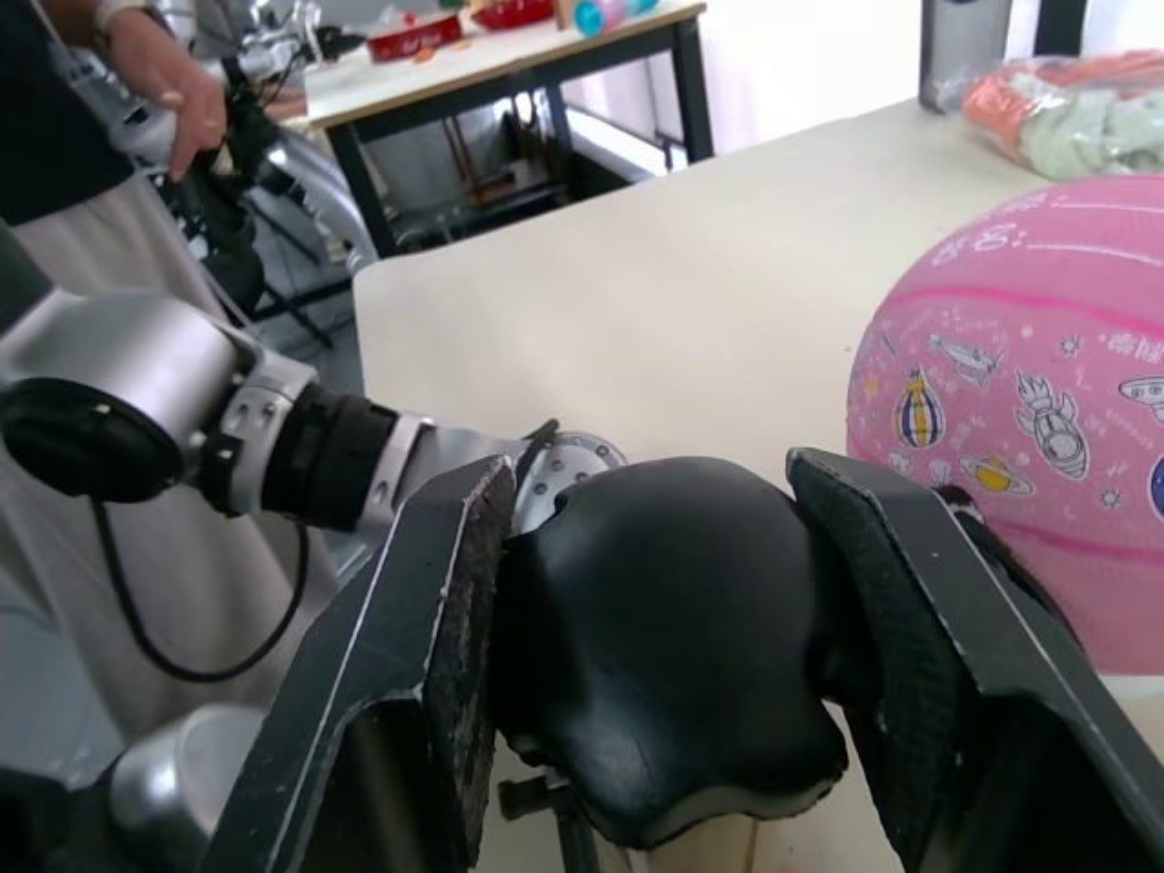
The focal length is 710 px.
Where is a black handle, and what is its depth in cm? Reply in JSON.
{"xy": [659, 664], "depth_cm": 7.1}
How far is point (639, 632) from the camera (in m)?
0.07
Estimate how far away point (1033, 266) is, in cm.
22.0
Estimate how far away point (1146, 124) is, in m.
0.54
